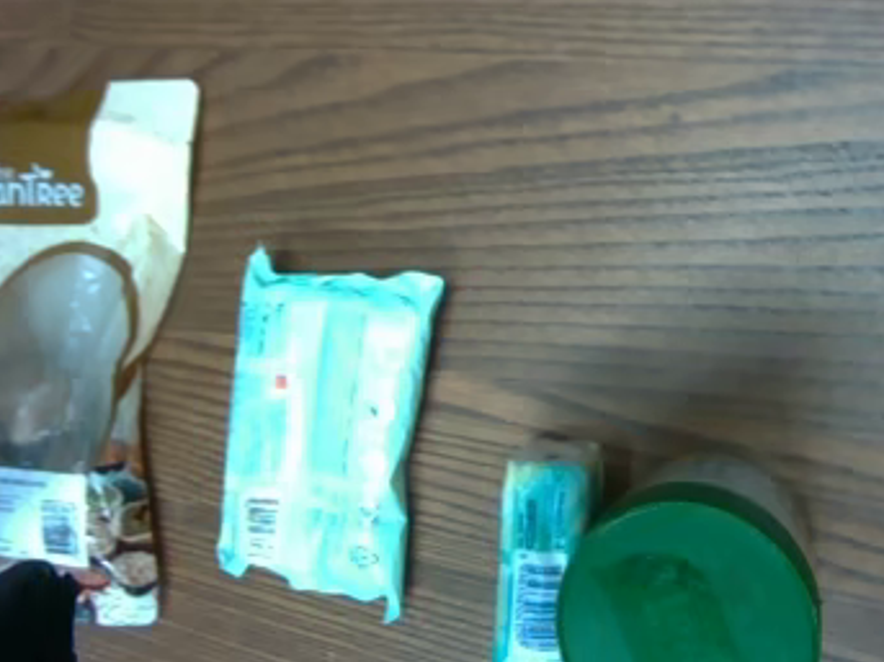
Which side of the teal packet at pixel <336, 328> is the inner side, facing the green-lidded jar, in the image, left or right?
Answer: Right.
Would swinging the camera right bring the green-lidded jar closer to the middle of the image?
Answer: Yes.
Is 'go right' good advice for getting the gripper to the teal packet at pixel <336, 328>, judging by the camera view?
Answer: No.
Is `depth(the teal packet at pixel <336, 328>) - depth(the green-lidded jar)` positive or negative?
Answer: Positive.
If the items were numbered upward starting from the bottom of the picture, which of the green-lidded jar or the teal packet at pixel <336, 328> gets the larger number?
Answer: The teal packet.
